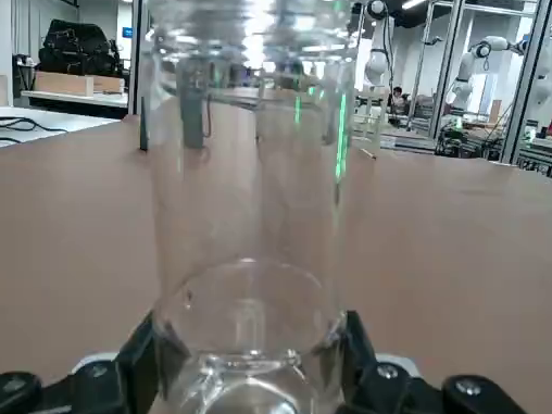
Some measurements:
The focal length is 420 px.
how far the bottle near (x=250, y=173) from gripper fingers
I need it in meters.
0.069 meters
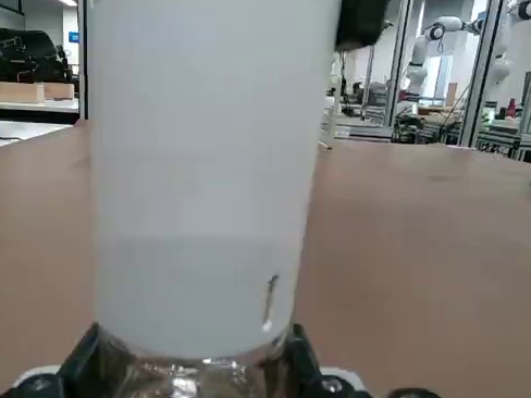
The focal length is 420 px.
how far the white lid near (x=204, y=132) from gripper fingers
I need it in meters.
0.087 meters
